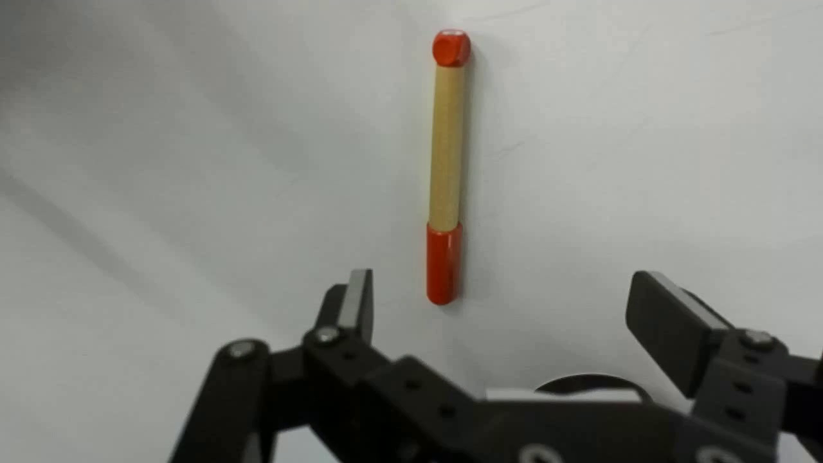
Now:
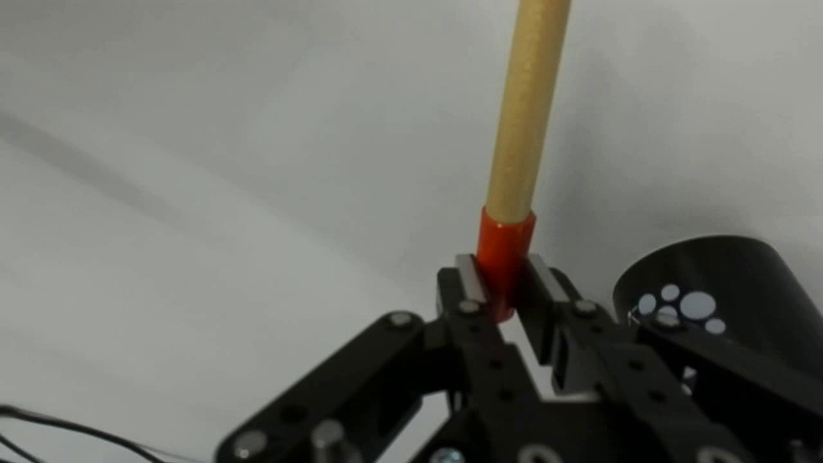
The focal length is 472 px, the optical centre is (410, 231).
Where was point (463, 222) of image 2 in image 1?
[398, 333]
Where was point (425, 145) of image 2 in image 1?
[374, 269]
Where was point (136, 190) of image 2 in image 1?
[125, 267]
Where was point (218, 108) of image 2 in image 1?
[212, 217]
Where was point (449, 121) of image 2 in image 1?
[394, 255]
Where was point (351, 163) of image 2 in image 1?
[312, 274]
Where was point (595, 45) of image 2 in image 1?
[504, 221]
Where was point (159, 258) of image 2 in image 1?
[128, 326]
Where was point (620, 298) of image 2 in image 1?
hidden
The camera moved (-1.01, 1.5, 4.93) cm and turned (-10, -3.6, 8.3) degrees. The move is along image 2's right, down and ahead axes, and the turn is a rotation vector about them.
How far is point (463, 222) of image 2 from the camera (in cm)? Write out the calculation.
Match in image 1: (398, 333)
Lens distortion: small
With the camera's turn undone = (398, 333) rotated by (10, 3.6, -8.3) degrees = (436, 248)
Parallax in x = 436 - 463 = -27 px
Pixels from centre = 436 - 410 = 26 px
Depth = (focal length * move right - pixels from centre * move ahead) / parallax = (472 * (-1.01) - 26 * 4.93) / (-27) = (-476.72 - 128.18) / (-27) = -604.9 / (-27) = 22.4 cm
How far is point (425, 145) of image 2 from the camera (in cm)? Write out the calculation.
Match in image 1: (374, 269)
Lens distortion: small
With the camera's turn undone = (374, 269) rotated by (10, 3.6, -8.3) degrees = (404, 189)
Parallax in y = 189 - 145 = 44 px
Pixels from centre = 189 - 231 = -42 px
Depth = (focal length * move down - pixels from centre * move ahead) / parallax = (472 * 1.5 - (-42) * 4.93) / 44 = (708 - (-207.06)) / 44 = 915.06 / 44 = 20.8 cm
